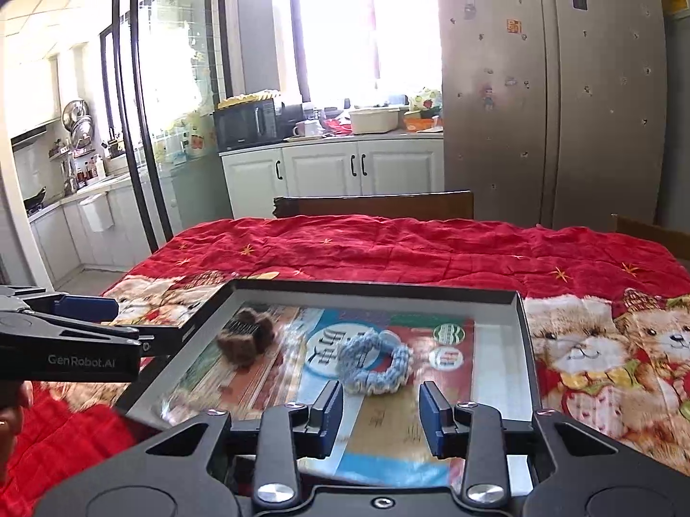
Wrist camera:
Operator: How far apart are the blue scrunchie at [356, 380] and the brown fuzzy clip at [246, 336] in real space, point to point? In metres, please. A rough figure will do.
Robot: ~0.11 metres
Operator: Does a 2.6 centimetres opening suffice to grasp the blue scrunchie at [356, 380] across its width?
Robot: No.
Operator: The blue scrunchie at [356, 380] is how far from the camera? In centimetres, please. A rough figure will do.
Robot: Maybe 28 centimetres.
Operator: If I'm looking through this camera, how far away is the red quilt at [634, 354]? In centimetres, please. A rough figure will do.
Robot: About 29 centimetres.
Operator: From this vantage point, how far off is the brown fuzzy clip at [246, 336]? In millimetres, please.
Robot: Depth: 307 millimetres.
